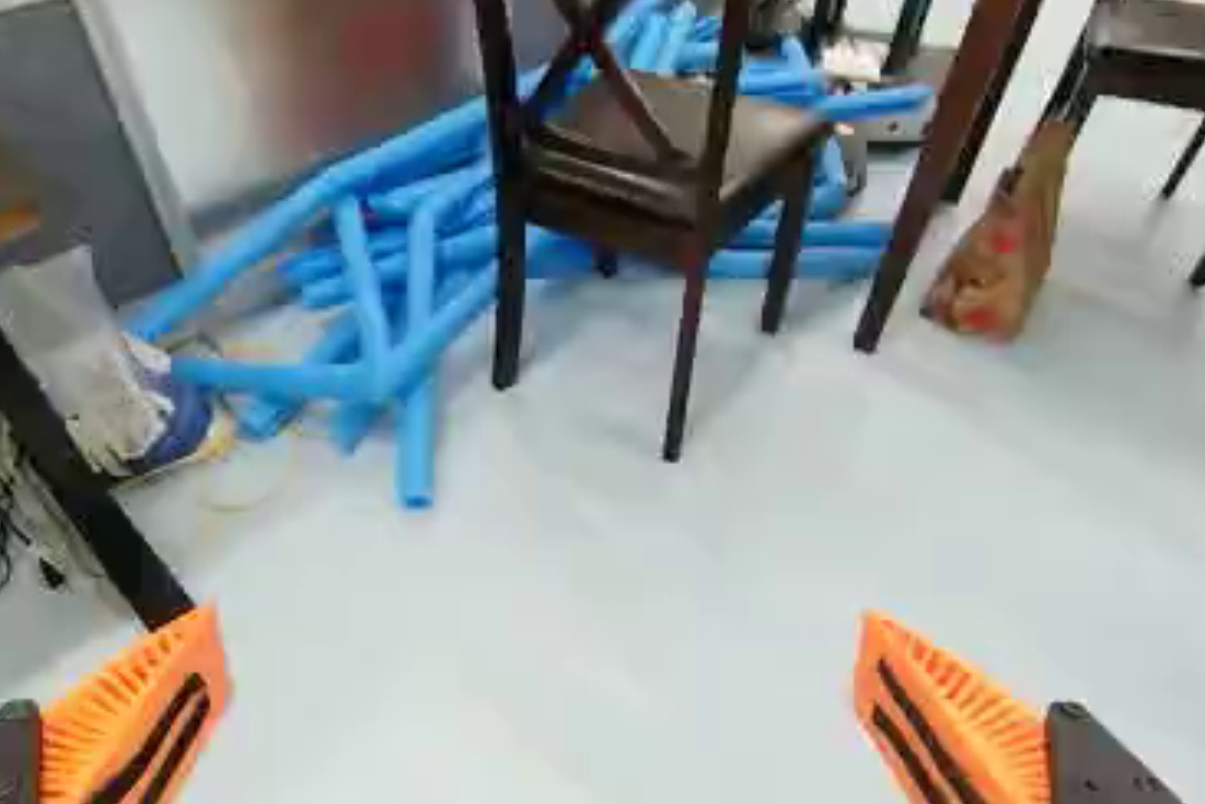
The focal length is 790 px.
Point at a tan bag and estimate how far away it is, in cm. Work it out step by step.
Pixel: (983, 296)
Edge pixels: (963, 334), (1068, 123)
Span in the image = sqrt((1068 - 963)**2 + (334 - 123)**2) = 236 px
Physical span ~ 44.3 cm
Depth = focal length * physical span / span in the image = 790 * 44.3 / 236 = 148.3 cm
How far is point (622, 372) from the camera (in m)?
1.517
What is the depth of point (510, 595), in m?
1.166
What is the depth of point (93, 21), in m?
1.220
